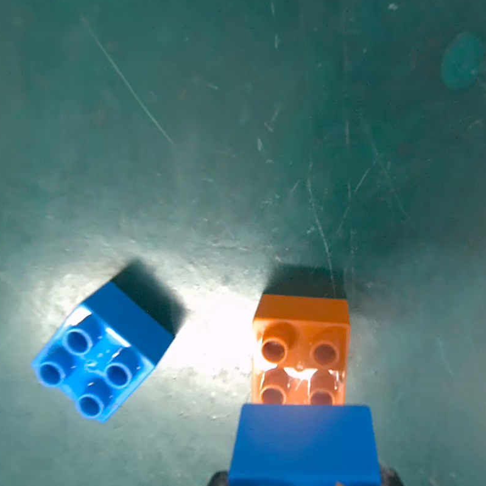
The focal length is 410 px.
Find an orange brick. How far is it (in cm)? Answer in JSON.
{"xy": [302, 327], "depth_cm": 12.9}
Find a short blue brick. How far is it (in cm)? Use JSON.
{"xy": [306, 469], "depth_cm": 8.5}
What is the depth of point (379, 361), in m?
0.16
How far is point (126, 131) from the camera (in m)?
0.14
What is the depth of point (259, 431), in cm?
9.4
